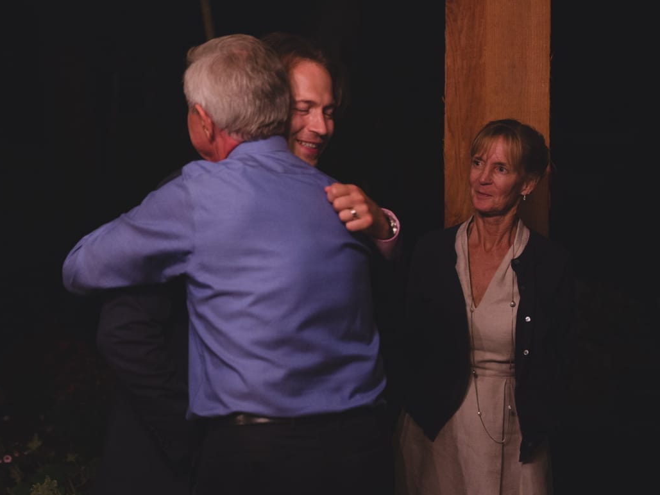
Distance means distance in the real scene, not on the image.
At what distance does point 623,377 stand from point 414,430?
3953 millimetres

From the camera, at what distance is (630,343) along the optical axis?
6.64 metres

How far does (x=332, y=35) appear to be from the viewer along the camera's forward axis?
22.6ft

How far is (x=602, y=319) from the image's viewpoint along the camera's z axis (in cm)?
660

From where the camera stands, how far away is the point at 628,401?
6826 millimetres

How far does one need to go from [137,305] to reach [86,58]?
21.2 feet

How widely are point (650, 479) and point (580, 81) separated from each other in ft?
18.7

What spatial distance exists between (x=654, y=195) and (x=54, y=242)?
6312mm

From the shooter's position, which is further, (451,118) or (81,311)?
(81,311)

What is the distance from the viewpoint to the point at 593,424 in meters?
6.59

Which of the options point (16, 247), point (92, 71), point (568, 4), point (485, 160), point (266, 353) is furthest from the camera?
point (568, 4)

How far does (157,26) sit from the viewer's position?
11.1 metres

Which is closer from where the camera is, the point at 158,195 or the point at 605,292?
the point at 158,195

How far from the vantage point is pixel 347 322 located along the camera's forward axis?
80.2 inches

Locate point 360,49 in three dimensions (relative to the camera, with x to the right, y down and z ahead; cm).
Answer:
(39, -249, 1072)

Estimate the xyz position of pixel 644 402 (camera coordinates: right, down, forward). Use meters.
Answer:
(2.58, 1.27, 6.97)

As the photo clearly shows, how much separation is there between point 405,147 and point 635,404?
9.24ft

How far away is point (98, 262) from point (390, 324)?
3799 millimetres

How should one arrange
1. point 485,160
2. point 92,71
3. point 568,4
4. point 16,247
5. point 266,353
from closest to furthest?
1. point 266,353
2. point 485,160
3. point 16,247
4. point 92,71
5. point 568,4

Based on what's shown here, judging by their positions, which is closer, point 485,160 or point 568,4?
point 485,160

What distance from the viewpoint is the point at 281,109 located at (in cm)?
206

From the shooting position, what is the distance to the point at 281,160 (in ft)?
6.73

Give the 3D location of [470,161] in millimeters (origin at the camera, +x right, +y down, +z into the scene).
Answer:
(540, -332, 3273)
